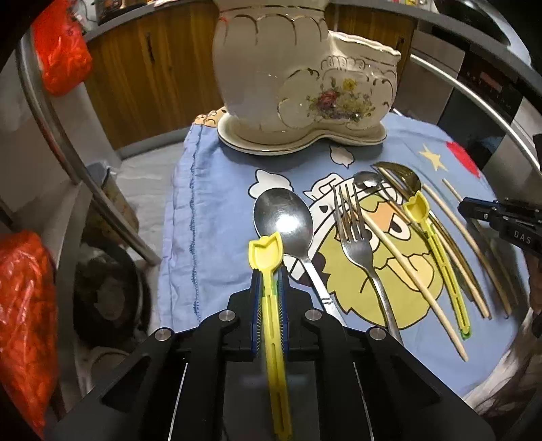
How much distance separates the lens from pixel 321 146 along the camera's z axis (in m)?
0.20

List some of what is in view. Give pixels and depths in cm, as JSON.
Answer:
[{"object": "blue printed cloth", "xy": [210, 203], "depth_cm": 15.7}, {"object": "gold fork", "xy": [396, 173], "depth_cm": 17.6}, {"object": "yellow plastic spoon", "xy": [268, 258], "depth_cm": 13.1}, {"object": "pale chopstick", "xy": [407, 268], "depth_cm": 13.3}, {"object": "small steel spoon", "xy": [366, 178], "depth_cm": 18.4}, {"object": "large steel spoon", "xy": [284, 220], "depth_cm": 14.3}]

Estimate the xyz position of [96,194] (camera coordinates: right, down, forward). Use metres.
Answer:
(-0.323, -0.055, 0.280)

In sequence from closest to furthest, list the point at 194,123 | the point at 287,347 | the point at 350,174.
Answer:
the point at 287,347 < the point at 350,174 < the point at 194,123

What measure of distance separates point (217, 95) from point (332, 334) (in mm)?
1063

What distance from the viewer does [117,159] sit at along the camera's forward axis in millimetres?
902

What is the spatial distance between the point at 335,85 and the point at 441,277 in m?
0.18

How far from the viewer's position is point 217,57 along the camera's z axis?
11.1cm

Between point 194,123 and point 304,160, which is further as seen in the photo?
point 194,123

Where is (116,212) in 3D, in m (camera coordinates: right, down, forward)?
(-0.328, -0.026, 0.350)

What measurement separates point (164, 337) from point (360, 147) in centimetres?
24.1

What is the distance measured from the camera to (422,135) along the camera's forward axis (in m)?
0.24

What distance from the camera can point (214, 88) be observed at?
0.81 meters

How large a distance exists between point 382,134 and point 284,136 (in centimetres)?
11.7

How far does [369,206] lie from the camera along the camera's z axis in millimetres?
166

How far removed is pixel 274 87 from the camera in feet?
0.39

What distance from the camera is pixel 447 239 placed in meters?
0.14

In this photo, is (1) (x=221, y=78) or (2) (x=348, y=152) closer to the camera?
(1) (x=221, y=78)
